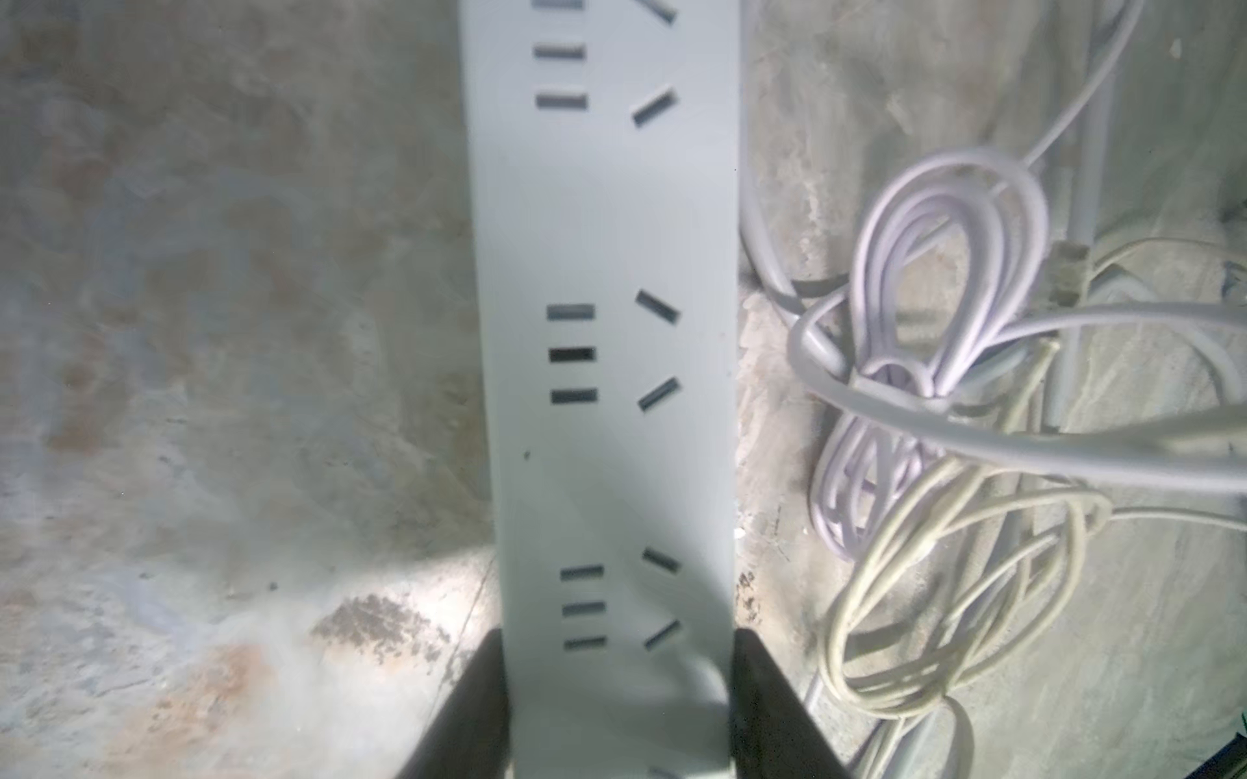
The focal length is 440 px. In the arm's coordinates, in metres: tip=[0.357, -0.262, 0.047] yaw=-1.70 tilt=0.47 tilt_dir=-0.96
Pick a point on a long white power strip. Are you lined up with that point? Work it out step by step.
Long white power strip: pixel (608, 235)
Where the gripper would land: (614, 645)
Error right in the picture ≈ -0.006 m
Error up in the picture ≈ 0.078 m
Picture right, in the arm's axes = (cos(yaw), sin(yaw)) = (cos(-1.70), sin(-1.70)) = (-0.129, -0.992)
Picture up, in the arm's axes = (-sin(yaw), cos(yaw)) = (0.992, -0.129)
Move = error right × picture right + error up × picture up = -0.006 × (-0.129, -0.992) + 0.078 × (0.992, -0.129) = (0.078, -0.004) m
Goal = tip + move = (0.357, -0.262) + (0.078, -0.004) = (0.435, -0.266) m
Distance to move = √(0.078² + (-0.004)²) = 0.078 m
Lined up (within 0.02 m)? 0.078 ≥ 0.02, so no
